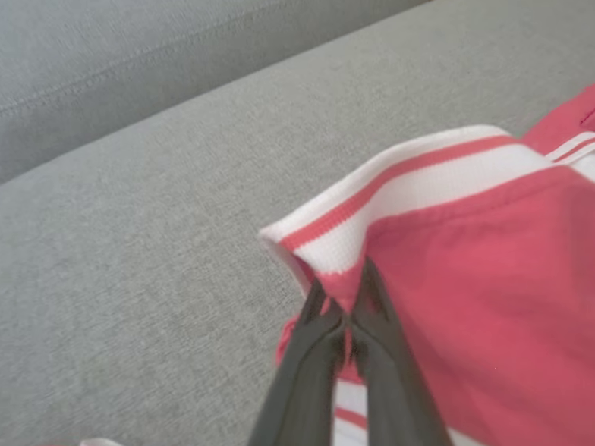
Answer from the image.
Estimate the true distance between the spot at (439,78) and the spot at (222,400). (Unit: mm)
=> The direct distance between the spot at (439,78) and the spot at (222,400) works out to 219 mm.
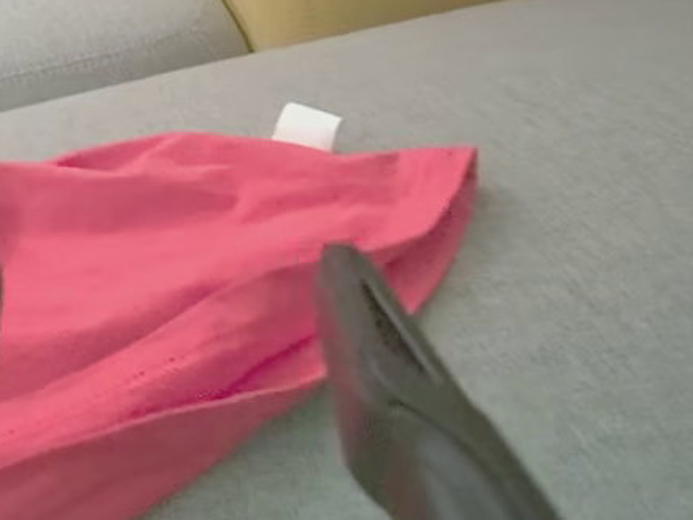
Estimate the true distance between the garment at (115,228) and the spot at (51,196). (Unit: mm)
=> The direct distance between the garment at (115,228) and the spot at (51,196) works out to 29 mm.
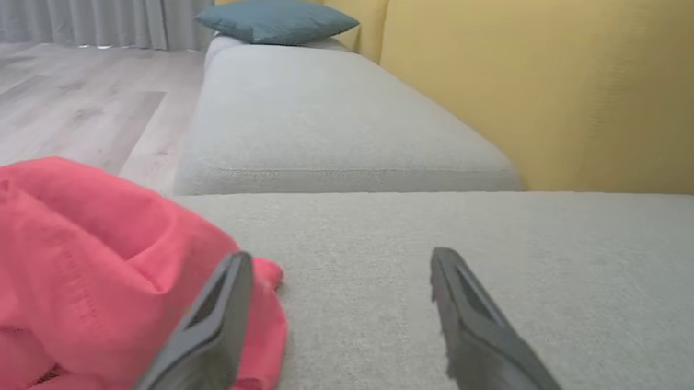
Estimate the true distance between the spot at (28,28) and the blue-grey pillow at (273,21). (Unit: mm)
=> The direct distance between the spot at (28,28) and the blue-grey pillow at (273,21) works out to 2701 mm.
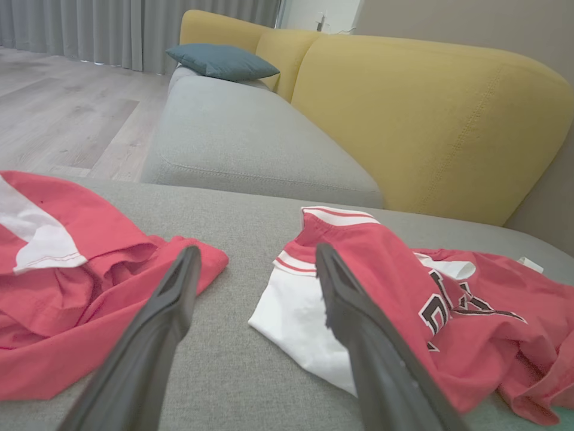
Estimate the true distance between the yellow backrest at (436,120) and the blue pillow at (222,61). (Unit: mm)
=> The direct distance between the yellow backrest at (436,120) and the blue pillow at (222,61) works out to 1218 mm.
